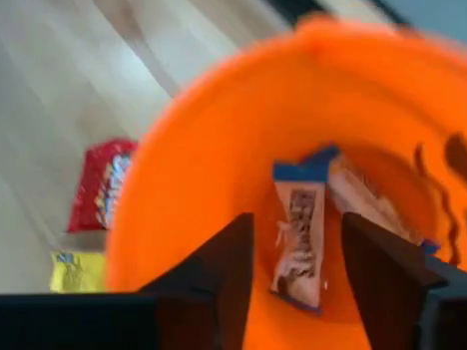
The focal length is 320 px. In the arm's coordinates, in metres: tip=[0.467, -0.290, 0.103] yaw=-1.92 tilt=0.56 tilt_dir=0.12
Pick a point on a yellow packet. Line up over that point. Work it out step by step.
Yellow packet: at (78, 270)
Spot straight below the gripper: (324, 221)
Offset right in the image ≈ -0.184 m
Offset up in the image ≈ -0.039 m
Image right, in the arm's axes = (cos(yaw), sin(yaw)) = (cos(-1.92), sin(-1.92)) = (-0.342, -0.940)
Image up, in the arm's axes = (-sin(yaw), cos(yaw)) = (0.940, -0.342)
Move = offset right · image right + offset up · image up = -0.184 · (-0.342, -0.940) + (-0.039) · (0.940, -0.342) = (0.026, 0.186) m
New position = tip + move = (0.467, -0.290) + (0.026, 0.186) = (0.493, -0.104) m
Distance to move = √(0.026² + 0.186²) = 0.188 m
Lined up before moving (within 0.02 m)? 0.188 ≥ 0.02, so no
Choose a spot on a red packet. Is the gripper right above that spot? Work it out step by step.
Red packet: at (107, 160)
Spot straight below the gripper: (324, 221)
Offset right in the image ≈ -0.161 m
Offset up in the image ≈ 0.042 m
Image right, in the arm's axes = (cos(yaw), sin(yaw)) = (cos(-1.92), sin(-1.92)) = (-0.342, -0.940)
Image up, in the arm's axes = (-sin(yaw), cos(yaw)) = (0.940, -0.342)
Move = offset right · image right + offset up · image up = -0.161 · (-0.342, -0.940) + 0.042 · (0.940, -0.342) = (0.095, 0.137) m
New position = tip + move = (0.467, -0.290) + (0.095, 0.137) = (0.562, -0.153) m
Distance to move = √(0.095² + 0.137²) = 0.167 m
Lined up (within 0.02 m)? 0.167 ≥ 0.02, so no
